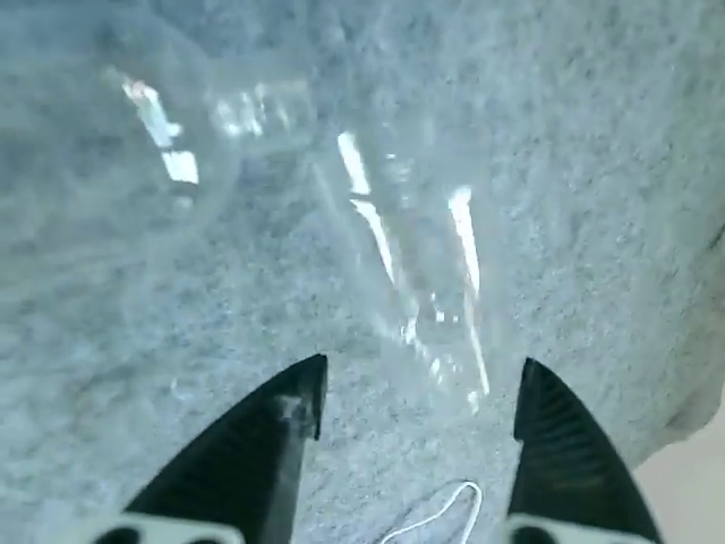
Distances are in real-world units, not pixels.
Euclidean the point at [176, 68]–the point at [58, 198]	3.6 cm
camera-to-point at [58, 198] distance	10.4 cm
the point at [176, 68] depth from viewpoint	10.3 cm
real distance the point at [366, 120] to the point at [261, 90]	3.0 cm
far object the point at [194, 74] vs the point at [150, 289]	the point at [150, 289]
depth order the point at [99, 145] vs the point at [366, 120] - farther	the point at [366, 120]
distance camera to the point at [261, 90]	11.5 cm
